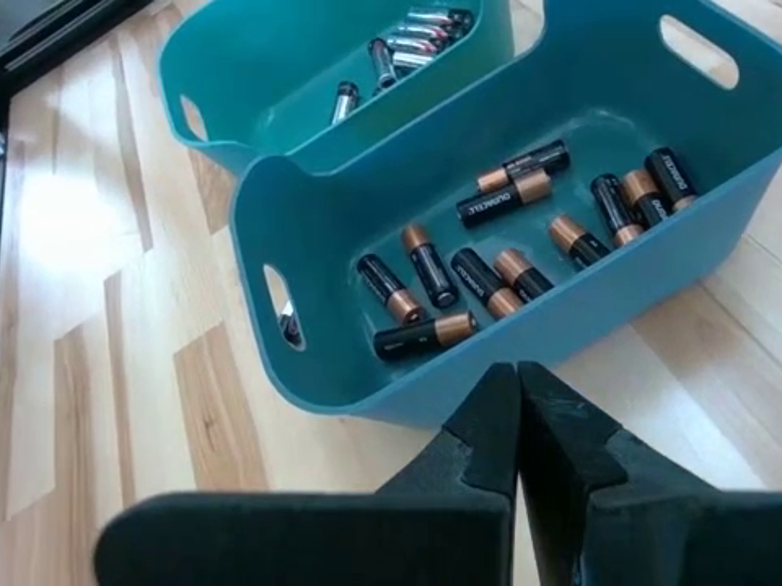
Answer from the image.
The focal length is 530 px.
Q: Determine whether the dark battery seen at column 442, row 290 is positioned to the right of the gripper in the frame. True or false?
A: False.
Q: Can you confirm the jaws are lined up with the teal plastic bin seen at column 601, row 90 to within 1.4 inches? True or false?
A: False.
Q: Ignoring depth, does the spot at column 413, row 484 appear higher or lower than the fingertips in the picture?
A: Lower.
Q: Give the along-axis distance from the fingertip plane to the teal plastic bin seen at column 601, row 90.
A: About 198 millimeters.
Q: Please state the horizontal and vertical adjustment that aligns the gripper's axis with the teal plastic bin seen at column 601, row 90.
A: 63 millimeters to the right; 60 millimeters up.
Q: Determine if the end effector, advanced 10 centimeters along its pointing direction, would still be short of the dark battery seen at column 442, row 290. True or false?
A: True.
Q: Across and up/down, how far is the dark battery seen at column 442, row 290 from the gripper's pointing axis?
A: 19 millimeters to the left; 31 millimeters down.
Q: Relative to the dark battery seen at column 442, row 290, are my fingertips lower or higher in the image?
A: Lower.
